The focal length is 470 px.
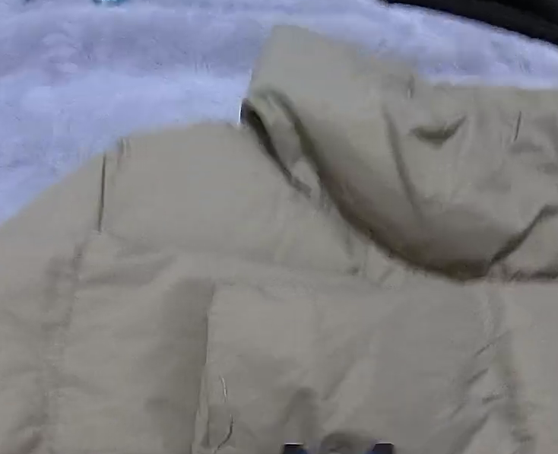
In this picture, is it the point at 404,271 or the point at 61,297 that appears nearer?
the point at 61,297

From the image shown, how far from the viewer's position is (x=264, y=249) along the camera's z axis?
16.7cm

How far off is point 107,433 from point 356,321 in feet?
0.27

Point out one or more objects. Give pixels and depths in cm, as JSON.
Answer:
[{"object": "tan puffer jacket", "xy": [333, 336], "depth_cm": 14.0}]

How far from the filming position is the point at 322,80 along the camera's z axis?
195mm

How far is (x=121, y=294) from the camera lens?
0.447ft

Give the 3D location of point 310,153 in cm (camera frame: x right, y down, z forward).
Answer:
(1.2, -3.0, 18.9)

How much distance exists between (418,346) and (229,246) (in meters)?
0.07

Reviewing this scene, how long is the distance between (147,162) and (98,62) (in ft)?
0.44

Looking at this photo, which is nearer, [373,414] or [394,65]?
[373,414]

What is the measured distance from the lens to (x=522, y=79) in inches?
12.42

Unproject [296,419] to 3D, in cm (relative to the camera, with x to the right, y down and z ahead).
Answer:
(0.4, 5.3, 12.2)

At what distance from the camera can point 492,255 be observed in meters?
0.18

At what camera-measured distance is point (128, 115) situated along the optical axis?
244mm

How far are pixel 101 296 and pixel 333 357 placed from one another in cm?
7.3

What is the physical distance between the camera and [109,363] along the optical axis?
0.411ft

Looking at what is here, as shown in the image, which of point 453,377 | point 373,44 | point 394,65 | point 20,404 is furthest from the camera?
point 373,44

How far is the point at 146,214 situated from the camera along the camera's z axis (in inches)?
6.55
